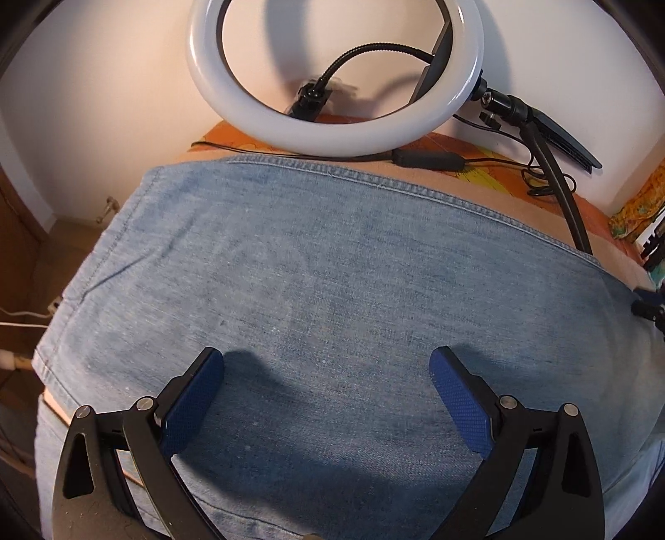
From this vantage point, how far off is the point at 367,332?
1) 1.1 cm
2) 5.2 cm
3) 11.5 cm
4) 2.4 cm
Answer:
3
How much distance separates the camera from the point at 222,354?
1) 10.4 cm
2) 15.5 cm
Answer:
1
How far would I have to move to get from the point at 370,495 to the point at 439,351 in a straight line?
1) 16.6 cm
2) 10.6 cm
3) 6.8 cm
Answer:
3
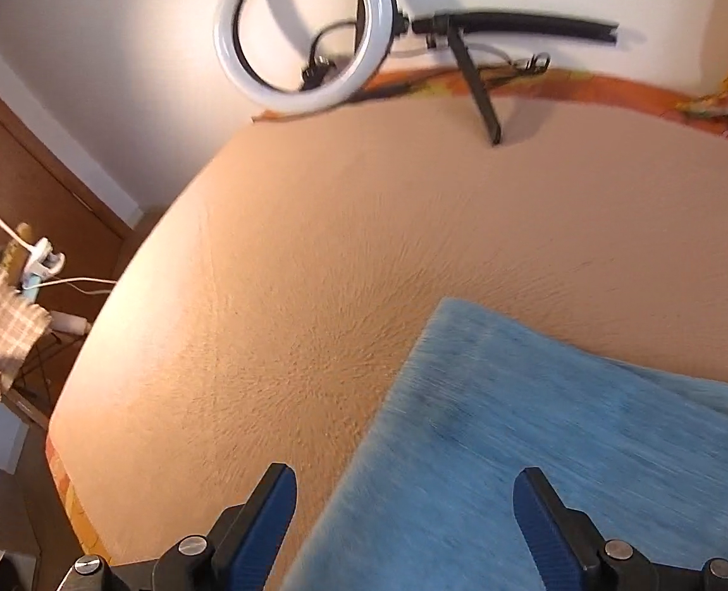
From this vantage point, how far off is the point at 596,311?
1) 11.0 cm
2) 17.7 cm
3) 6.8 cm
4) 4.2 cm
Answer:
2
How much distance separates the camera from the point at 338,91?
1) 41.4 cm
2) 415.4 cm
3) 192.6 cm
4) 89.3 cm
Answer:
1
How far would I have to move to get from the point at 505,279 to the point at 338,91 in a straight line?
1) 48.8 cm
2) 22.0 cm
3) 32.7 cm
4) 14.7 cm
Answer:
3
